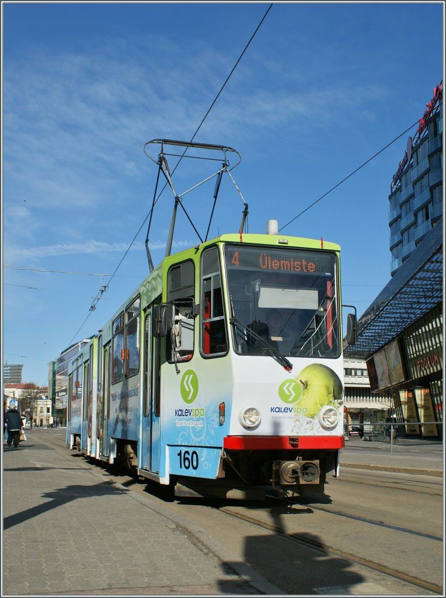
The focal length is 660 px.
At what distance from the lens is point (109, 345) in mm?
14703

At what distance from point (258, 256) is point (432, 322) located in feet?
126

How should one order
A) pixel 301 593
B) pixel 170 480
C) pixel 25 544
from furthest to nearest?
pixel 170 480 → pixel 25 544 → pixel 301 593

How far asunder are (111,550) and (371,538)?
2.70 meters

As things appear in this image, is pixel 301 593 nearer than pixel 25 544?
Yes

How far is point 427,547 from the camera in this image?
20.9ft

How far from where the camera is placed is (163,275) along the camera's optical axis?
382 inches

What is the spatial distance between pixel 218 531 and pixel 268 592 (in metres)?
2.64

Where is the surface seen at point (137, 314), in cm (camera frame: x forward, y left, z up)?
(1145, 148, -27)

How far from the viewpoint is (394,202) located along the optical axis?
76562 mm

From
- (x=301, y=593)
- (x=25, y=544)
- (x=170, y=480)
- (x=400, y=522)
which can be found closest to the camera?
(x=301, y=593)

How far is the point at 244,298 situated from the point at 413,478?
780 cm

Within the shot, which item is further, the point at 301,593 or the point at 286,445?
the point at 286,445

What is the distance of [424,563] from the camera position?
18.6 ft

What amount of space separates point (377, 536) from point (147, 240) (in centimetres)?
935

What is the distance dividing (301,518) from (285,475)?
563 millimetres

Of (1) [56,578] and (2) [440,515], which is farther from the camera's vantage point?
(2) [440,515]

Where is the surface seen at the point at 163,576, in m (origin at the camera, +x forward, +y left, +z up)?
(4.91, 0.44, -2.05)

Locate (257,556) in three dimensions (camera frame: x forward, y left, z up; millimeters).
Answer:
(5871, -303, -2285)

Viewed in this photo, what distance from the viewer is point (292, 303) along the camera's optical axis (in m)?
8.59

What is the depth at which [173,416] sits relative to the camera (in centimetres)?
911

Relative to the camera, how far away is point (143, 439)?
410 inches

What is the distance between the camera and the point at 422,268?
3319cm
